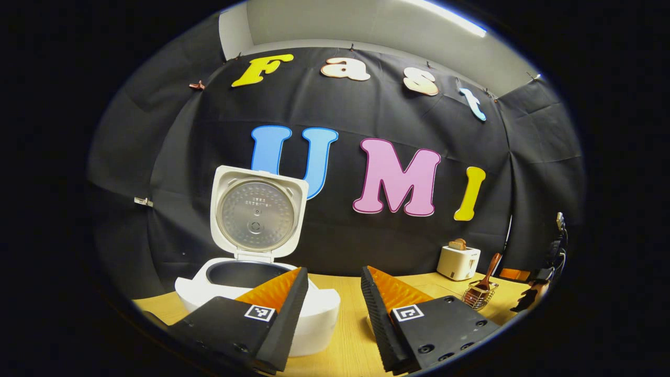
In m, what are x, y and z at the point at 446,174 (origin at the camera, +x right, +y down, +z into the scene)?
(0.477, -0.093, 0.599)

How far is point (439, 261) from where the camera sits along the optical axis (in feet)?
2.109

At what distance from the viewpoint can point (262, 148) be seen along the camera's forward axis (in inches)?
22.00

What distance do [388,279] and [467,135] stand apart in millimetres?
880

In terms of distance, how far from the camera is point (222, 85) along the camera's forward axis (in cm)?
54.9

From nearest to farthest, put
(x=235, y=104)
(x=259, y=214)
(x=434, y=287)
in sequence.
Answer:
(x=259, y=214), (x=434, y=287), (x=235, y=104)

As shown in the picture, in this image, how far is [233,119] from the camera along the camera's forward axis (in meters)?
0.553

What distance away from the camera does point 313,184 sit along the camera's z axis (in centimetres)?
57.5

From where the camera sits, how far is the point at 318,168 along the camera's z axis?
0.574 metres

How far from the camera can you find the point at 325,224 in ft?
1.976

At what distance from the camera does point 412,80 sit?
58.5 centimetres

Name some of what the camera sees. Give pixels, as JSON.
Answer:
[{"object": "holder", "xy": [478, 297]}, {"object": "white rice cooker", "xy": [317, 322]}]

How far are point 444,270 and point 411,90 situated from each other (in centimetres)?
98.9

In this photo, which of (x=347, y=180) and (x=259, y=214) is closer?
(x=259, y=214)

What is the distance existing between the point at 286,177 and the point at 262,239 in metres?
0.190

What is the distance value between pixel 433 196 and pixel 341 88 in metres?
0.641

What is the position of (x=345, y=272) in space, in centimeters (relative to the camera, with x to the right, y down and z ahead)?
(4.4, 37.4, 62.4)

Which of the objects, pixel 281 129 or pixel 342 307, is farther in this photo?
pixel 281 129
